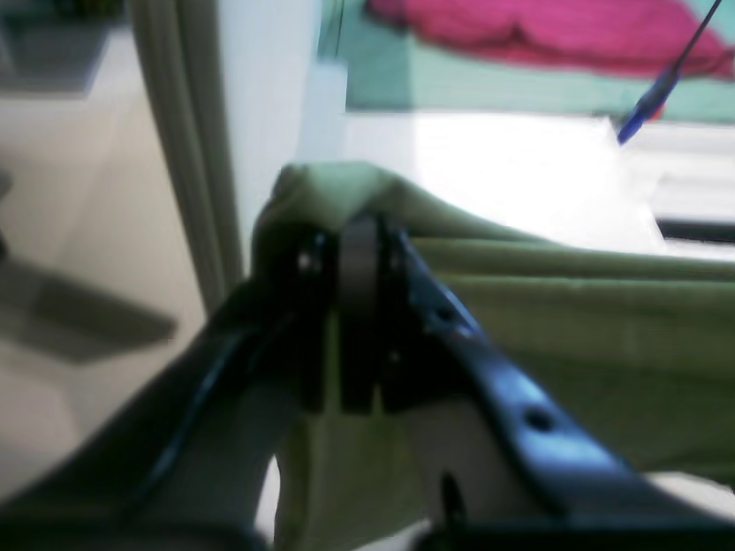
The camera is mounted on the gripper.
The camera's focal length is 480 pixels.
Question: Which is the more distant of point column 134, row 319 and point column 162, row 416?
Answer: Point column 134, row 319.

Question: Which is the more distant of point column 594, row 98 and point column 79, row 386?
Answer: Point column 594, row 98.

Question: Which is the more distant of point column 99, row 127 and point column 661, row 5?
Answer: Point column 661, row 5.

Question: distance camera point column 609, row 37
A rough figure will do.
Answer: Approx. 91 cm.

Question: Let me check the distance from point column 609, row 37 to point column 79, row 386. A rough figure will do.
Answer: Approx. 103 cm.

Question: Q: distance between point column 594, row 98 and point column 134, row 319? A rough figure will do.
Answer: Approx. 80 cm.

